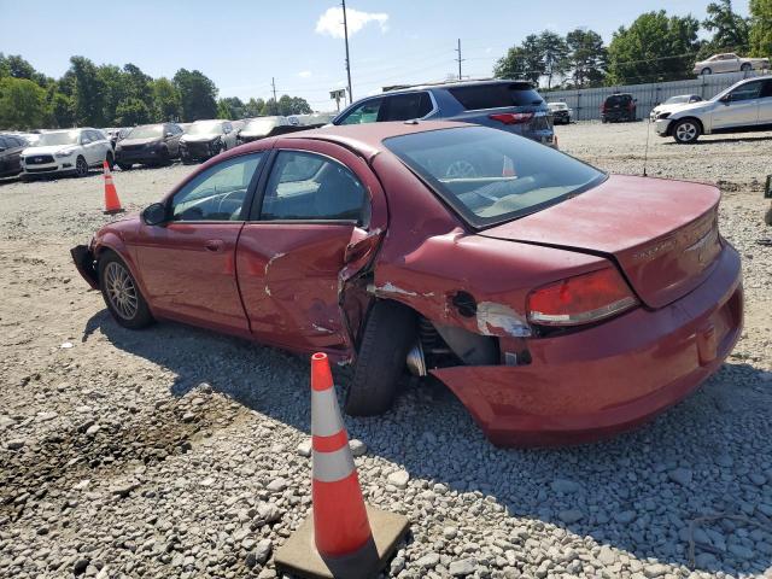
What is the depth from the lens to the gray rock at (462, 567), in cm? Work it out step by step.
Opposite edges: (448, 569), (476, 566)
Real span parallel to the image plane ≈ 10.0 cm
Span in pixels = √((476 - 448)² + (569 - 566)²) = 28 px
Focal length ≈ 590 px
Depth = focal length · real span / span in pixels = 590 · 10.0 / 28 = 210.7 cm
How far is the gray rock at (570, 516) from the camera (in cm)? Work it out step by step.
Opposite edges: (558, 518), (582, 514)
Real span parallel to the image plane ≈ 9.5 cm
Span in pixels = √((582 - 558)² + (518 - 514)²) = 24 px
Depth = focal length · real span / span in pixels = 590 · 9.5 / 24 = 233.5 cm
